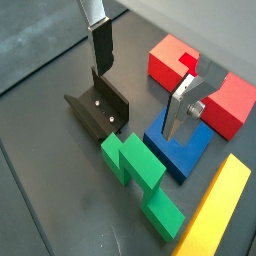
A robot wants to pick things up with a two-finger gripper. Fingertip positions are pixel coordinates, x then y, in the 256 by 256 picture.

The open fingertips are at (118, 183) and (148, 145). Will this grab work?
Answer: Yes

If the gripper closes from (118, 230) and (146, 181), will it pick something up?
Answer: No

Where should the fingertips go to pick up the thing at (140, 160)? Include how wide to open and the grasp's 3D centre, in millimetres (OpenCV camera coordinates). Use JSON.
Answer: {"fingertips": [[125, 192], [153, 150]], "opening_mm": 67, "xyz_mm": [22, 48, 234]}

